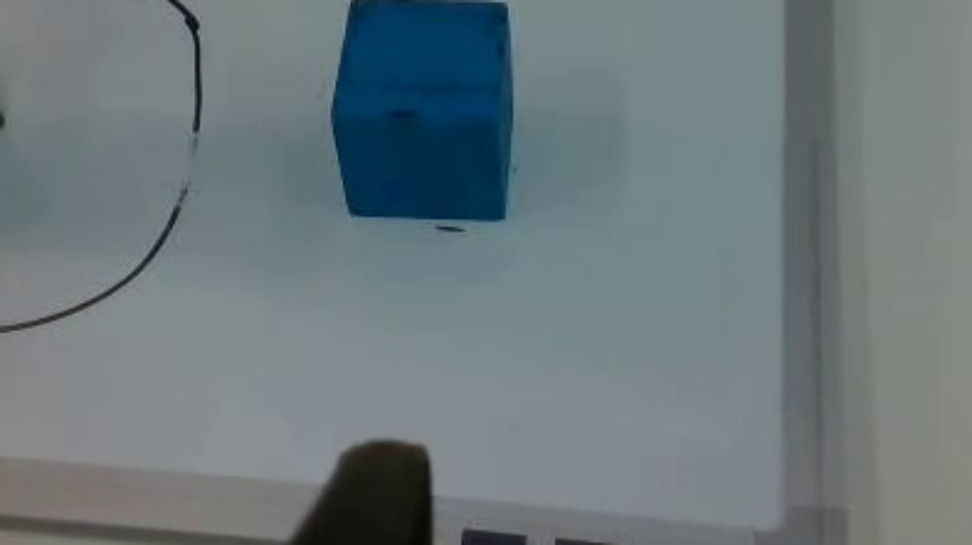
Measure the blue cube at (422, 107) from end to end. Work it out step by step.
Physical size ≈ 6.6 cm
Edges: (420, 217), (425, 0)
Size in pixels = √((425 − 420)² + (217 − 0)²) = 217 px
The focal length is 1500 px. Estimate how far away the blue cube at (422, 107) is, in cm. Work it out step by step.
Depth = focal length × physical size / size in pixels = 1500 × 6.6 / 217 = 45.6 cm
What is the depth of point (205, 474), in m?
0.41
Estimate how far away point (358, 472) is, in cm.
11.1
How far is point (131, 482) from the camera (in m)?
0.41
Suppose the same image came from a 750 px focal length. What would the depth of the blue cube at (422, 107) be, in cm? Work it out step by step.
Depth = focal length × physical size / size in pixels = 750 × 6.6 / 217 = 22.8 cm
